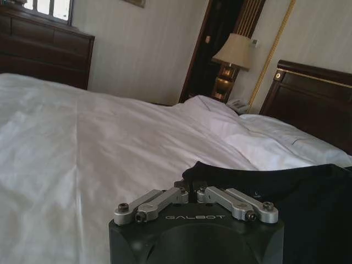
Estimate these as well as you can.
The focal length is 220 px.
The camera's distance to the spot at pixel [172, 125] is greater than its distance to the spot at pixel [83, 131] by 1.2 feet.
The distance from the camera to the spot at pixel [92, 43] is 7.9 feet.
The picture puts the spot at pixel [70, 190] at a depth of 1.6 feet.
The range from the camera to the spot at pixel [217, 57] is 7.6 feet.
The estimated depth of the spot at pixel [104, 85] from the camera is 10.2 feet.
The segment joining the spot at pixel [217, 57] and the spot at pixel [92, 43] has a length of 4.6 feet.
